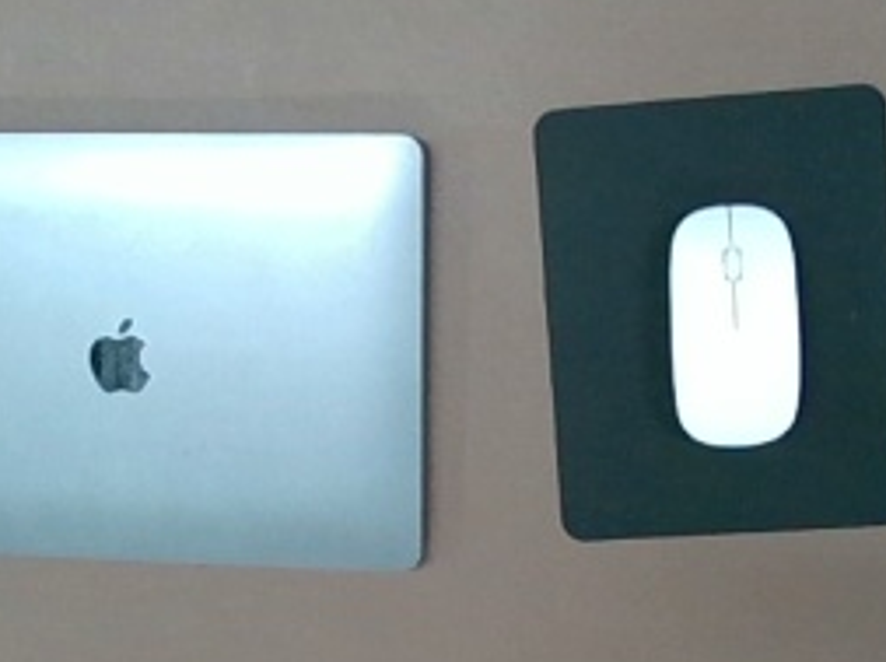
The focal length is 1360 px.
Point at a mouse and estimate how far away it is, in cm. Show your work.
Pixel: (733, 257)
Endpoints: (735, 204), (735, 446)
Apparent size = 446 - 204 = 242 px
Actual size ≈ 11.4 cm
Distance = focal length * actual size / apparent size = 1360 * 11.4 / 242 = 64.1 cm
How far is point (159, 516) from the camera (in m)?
0.676
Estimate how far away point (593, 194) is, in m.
0.644
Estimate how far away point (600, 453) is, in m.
0.658
